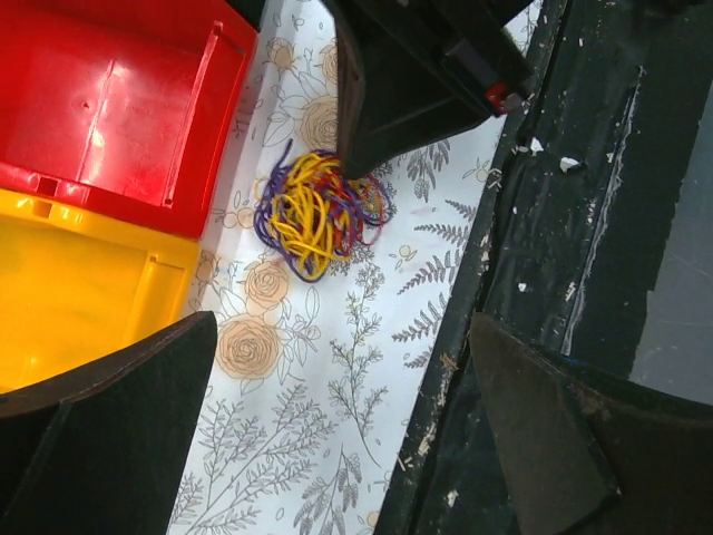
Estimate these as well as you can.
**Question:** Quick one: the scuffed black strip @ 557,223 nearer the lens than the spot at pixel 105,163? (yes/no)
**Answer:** no

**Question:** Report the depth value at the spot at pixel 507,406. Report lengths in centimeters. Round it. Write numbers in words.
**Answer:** twelve centimetres

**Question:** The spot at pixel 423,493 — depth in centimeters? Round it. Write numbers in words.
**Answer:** twenty-nine centimetres

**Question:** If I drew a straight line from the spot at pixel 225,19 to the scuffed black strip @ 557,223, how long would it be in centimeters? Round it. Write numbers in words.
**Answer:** twenty-four centimetres

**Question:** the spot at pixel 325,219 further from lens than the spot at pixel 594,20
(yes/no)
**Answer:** no

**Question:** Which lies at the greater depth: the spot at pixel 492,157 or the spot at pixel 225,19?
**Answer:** the spot at pixel 492,157

